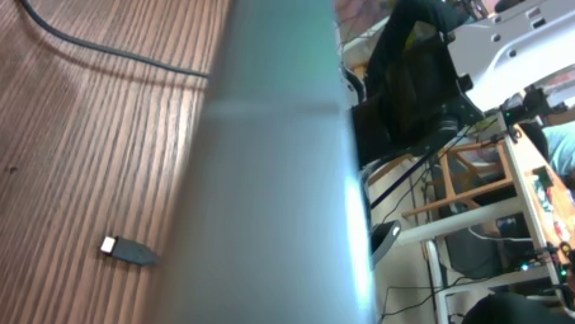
For this image, determine the depth of the surface at (102, 146). Report lengths in cm. No need to be exact.
26

in the picture how much farther away the surface at (488, 22) is than the surface at (126, 221)
Report lengths in cm. No need to be exact.
8

Figure out the depth difference between the surface at (513, 47) and the closer surface at (95, 219)
Report lengths in cm. No need to be exact.
7

Camera distance of the surface at (499, 51), in cm? No need to be exact.
31

Find the depth of the surface at (481, 112). Report lengths in cm. No need to be exact.
35

